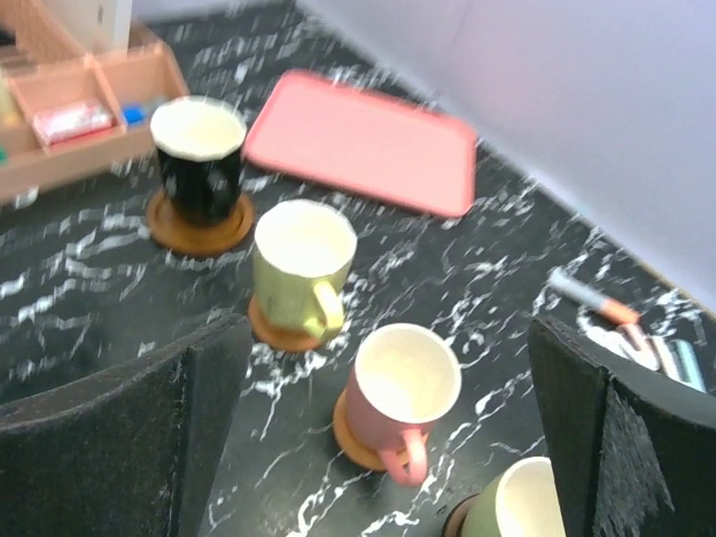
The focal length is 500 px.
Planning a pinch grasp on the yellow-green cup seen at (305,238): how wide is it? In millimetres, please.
about 75 mm
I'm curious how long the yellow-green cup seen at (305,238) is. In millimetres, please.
about 119 mm
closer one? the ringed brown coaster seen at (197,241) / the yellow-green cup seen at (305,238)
the yellow-green cup
